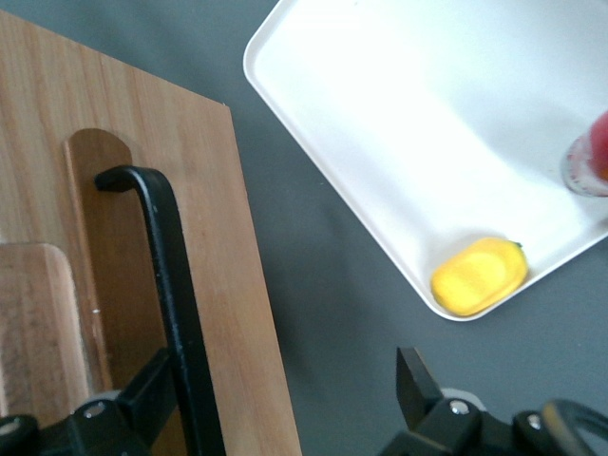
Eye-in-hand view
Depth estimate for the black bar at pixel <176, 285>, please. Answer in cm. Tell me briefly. Approximately 13.4 centimetres.
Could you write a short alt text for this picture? A robot gripper reaches near a wooden panel with a black handle, beside a white tray holding a yellow object.
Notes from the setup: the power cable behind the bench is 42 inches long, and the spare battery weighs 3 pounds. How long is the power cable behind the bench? 42 inches
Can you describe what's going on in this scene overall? A wooden panel with a black handle fills the left side, and the dark jaws of a gripper come in from the bottom edge. At the upper right, a white tray on a grey-blue surface holds a yellow object that looks like a toy fruit or vegetable, with a red-topped item partly cut off at the right edge.
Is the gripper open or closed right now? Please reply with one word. Open
